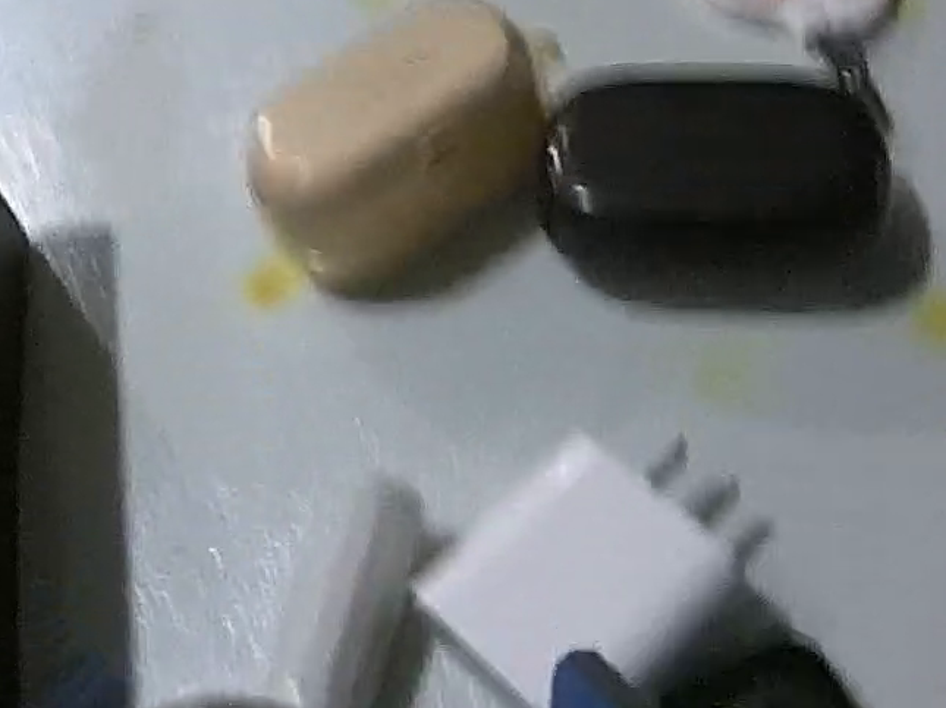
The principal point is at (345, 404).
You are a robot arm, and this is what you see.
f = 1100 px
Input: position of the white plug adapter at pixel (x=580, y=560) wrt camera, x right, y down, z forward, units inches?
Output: (1.5, 1.0, 7.0)
